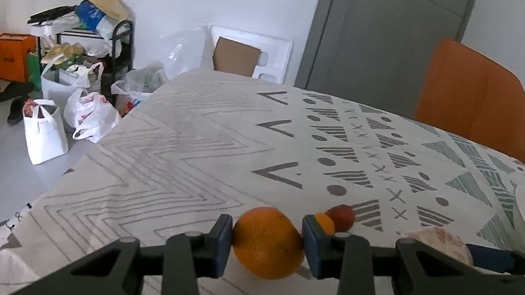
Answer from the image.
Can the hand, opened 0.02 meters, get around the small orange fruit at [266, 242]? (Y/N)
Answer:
N.
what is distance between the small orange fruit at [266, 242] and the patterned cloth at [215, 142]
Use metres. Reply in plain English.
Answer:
The real-world distance between the small orange fruit at [266, 242] and the patterned cloth at [215, 142] is approximately 0.171 meters.
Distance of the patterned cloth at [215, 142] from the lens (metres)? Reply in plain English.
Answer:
In camera coordinates, the patterned cloth at [215, 142] has a depth of 0.287 meters.
